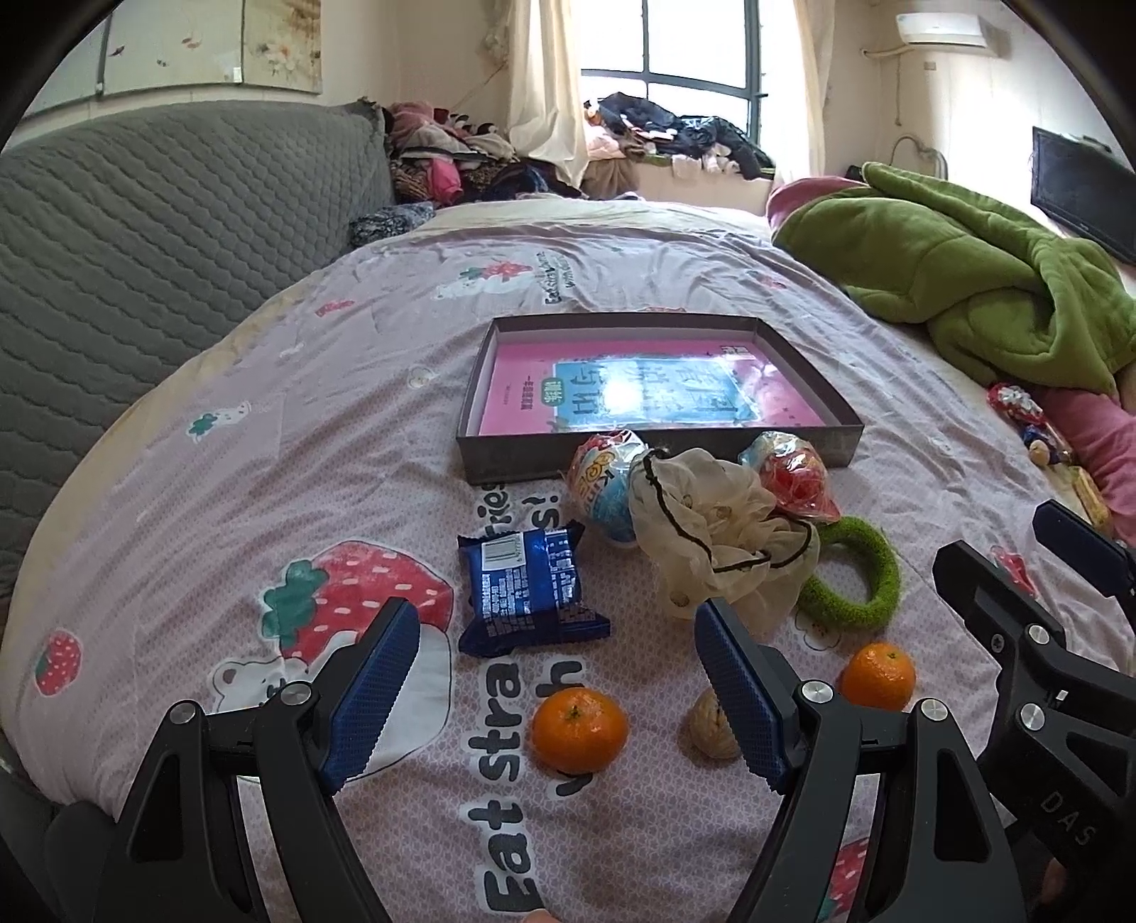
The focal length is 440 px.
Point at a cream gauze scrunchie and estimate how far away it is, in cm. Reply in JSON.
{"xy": [708, 491], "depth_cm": 20.0}
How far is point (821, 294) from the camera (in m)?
0.58
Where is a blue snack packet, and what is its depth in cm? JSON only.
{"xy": [522, 575], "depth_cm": 20.2}
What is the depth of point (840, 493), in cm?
26.7
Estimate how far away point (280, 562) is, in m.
0.23
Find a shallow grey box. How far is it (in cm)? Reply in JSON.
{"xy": [522, 456], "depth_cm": 28.1}
